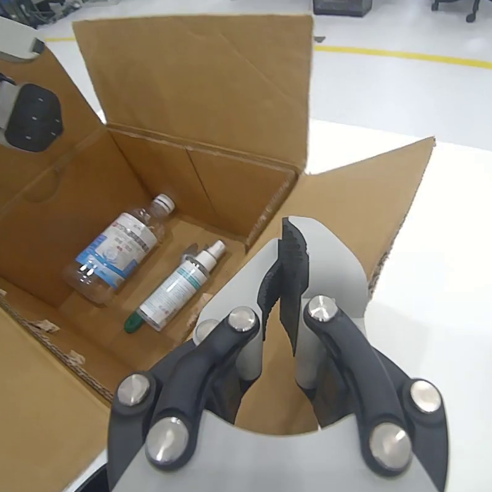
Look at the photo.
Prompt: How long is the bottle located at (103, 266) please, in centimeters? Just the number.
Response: 17.7

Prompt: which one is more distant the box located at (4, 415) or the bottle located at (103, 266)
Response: bottle

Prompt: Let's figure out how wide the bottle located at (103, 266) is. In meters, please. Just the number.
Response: 0.063

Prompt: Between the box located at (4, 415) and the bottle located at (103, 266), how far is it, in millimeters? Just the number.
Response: 248

